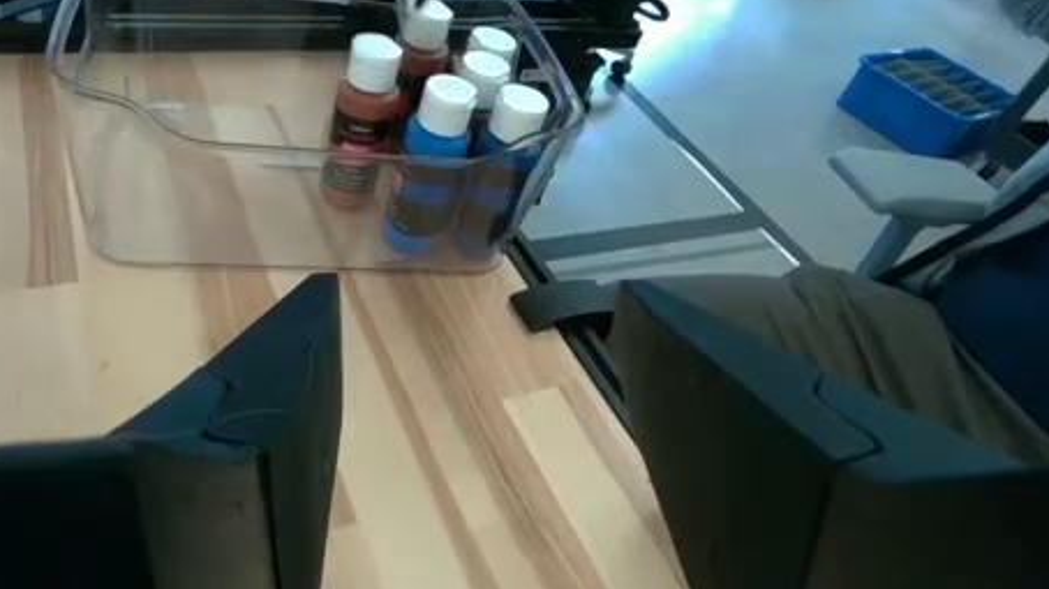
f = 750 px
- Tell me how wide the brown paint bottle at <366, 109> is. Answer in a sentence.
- I'd say 0.034 m.
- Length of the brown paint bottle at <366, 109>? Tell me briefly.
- around 0.092 m
